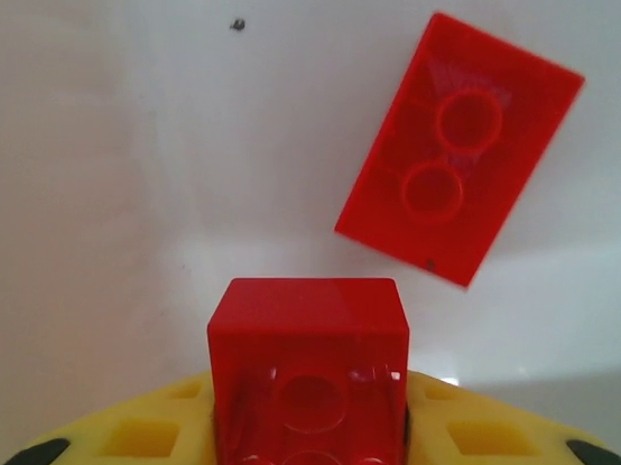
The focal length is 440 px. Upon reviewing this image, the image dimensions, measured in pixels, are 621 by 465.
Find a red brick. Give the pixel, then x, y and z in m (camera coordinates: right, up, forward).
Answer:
(308, 343), at (0.000, -0.017, 0.068)

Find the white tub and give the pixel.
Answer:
(98,130)

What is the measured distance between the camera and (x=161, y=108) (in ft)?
0.375

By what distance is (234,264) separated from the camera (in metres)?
0.126

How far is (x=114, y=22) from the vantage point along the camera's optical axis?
0.106 m

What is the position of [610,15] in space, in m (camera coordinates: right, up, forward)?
(0.067, 0.049, 0.096)

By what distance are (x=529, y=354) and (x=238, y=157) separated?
97 millimetres

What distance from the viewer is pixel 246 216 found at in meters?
0.122

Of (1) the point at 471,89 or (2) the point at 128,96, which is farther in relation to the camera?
(2) the point at 128,96

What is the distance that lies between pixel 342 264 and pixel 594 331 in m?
0.070

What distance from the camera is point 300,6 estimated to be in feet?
0.347

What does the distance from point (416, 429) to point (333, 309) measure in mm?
23

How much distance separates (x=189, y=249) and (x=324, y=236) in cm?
3.8

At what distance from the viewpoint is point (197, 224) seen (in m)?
0.123

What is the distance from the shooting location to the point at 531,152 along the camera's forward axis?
0.086 m

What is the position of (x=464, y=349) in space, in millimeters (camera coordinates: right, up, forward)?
(43, -33, 123)

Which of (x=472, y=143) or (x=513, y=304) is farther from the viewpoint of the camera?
(x=513, y=304)

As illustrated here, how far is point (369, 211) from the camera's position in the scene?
0.095 meters
